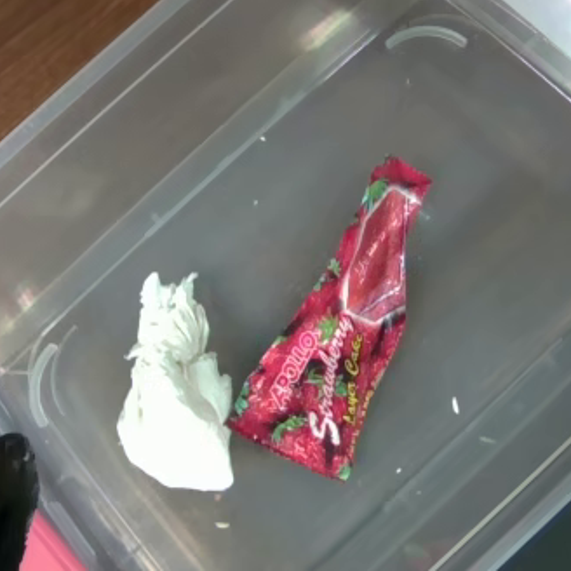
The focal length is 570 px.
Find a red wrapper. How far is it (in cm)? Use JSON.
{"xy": [338, 354], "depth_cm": 24.5}
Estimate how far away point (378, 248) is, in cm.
25.5
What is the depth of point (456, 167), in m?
0.27
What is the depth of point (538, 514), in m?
0.15
